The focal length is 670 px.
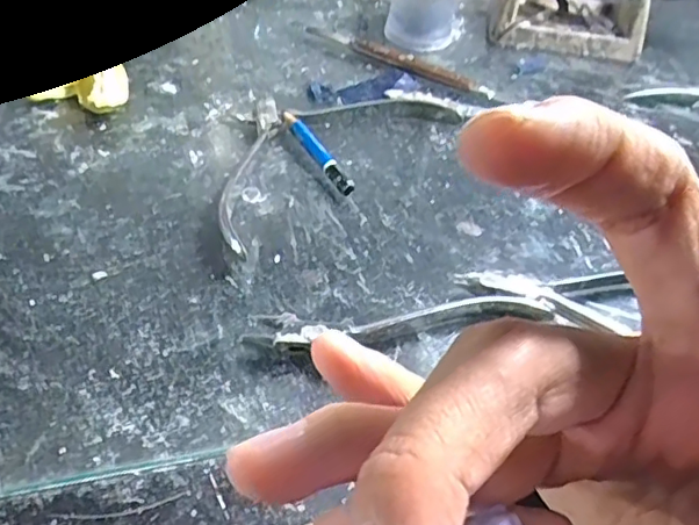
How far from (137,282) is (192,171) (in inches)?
2.95

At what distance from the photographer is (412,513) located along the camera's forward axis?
8.1 centimetres

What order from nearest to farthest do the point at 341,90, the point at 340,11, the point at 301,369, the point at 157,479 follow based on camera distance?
the point at 157,479
the point at 301,369
the point at 341,90
the point at 340,11

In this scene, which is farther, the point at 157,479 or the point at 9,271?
the point at 9,271

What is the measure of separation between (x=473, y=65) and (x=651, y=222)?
0.351 m

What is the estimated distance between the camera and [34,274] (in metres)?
0.278

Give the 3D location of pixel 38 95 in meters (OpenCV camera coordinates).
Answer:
(-0.165, -0.089, 0.359)

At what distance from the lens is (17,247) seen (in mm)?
288

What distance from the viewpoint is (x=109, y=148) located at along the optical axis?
34.0cm

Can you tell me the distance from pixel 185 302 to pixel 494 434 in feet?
0.669

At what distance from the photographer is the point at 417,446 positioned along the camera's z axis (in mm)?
86

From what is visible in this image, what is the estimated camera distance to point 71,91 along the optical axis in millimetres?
363

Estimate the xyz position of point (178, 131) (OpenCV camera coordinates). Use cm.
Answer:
(-9.0, -6.9, 35.4)

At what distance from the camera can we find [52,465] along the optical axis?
0.741ft

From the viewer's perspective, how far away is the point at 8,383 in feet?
0.797

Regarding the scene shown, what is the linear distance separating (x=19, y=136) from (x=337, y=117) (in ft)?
0.540

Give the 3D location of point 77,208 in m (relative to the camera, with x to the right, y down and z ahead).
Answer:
(-0.125, -0.025, 0.309)

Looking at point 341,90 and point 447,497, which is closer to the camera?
point 447,497

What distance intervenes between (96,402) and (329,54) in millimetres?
267

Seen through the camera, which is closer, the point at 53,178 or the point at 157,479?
the point at 157,479

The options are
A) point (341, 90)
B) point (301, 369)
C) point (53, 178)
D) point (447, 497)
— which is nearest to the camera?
point (447, 497)

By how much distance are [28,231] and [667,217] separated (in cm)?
26.9

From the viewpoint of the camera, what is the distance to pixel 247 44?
42.3 centimetres
